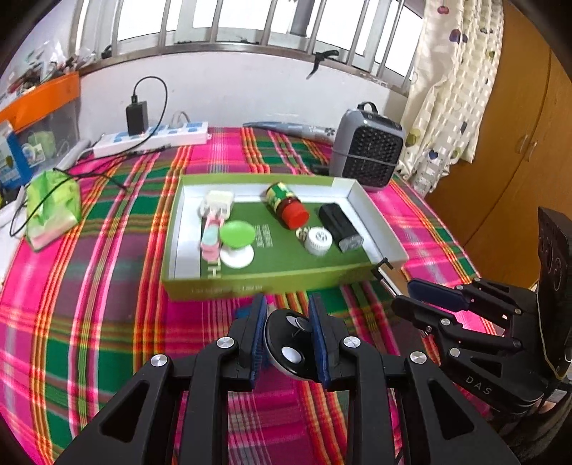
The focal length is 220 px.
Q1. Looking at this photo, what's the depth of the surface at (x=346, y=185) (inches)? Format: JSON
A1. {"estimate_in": 11.9}

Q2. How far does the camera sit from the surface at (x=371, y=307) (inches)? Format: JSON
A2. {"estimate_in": 8.0}

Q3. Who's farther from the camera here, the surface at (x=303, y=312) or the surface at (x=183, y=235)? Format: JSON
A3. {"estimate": "surface at (x=183, y=235)"}

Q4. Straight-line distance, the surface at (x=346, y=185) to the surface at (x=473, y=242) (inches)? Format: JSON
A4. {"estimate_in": 36.8}

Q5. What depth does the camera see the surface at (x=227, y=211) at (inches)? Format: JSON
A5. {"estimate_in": 8.8}

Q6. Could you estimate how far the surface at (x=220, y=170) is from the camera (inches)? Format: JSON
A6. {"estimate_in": 12.0}

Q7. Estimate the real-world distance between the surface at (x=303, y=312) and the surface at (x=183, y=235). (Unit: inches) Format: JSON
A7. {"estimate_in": 5.7}

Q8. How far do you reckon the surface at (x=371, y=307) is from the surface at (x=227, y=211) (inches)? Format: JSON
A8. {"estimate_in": 7.0}

